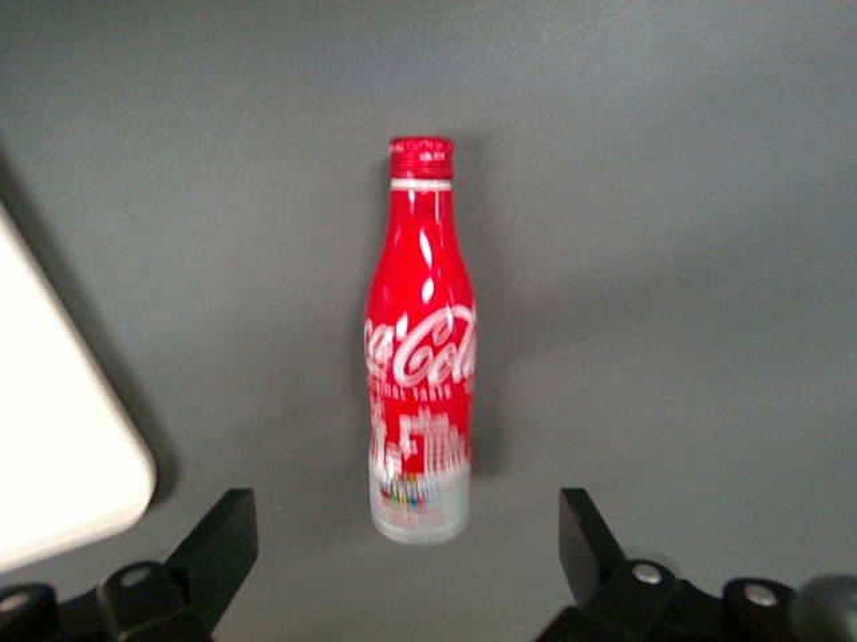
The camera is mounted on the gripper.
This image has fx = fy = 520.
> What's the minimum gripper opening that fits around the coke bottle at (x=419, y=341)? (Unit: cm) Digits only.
4.8
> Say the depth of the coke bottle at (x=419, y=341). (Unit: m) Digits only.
0.211
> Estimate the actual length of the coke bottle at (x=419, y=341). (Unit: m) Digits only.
0.181
